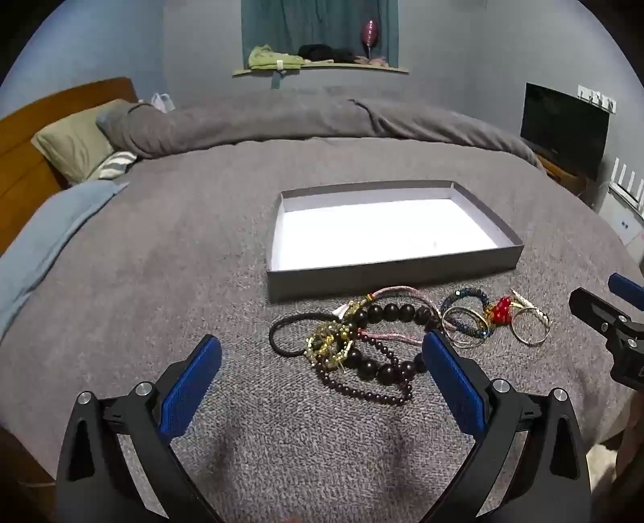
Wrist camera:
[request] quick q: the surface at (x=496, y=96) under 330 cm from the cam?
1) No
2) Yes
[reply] 2) Yes
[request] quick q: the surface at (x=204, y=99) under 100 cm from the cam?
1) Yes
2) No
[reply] 2) No
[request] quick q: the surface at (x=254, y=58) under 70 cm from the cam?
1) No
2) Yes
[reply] 1) No
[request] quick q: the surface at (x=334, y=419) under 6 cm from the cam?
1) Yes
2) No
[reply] 2) No
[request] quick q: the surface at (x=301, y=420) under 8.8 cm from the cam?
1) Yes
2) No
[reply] 2) No
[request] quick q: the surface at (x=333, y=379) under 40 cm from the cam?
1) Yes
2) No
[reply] 1) Yes
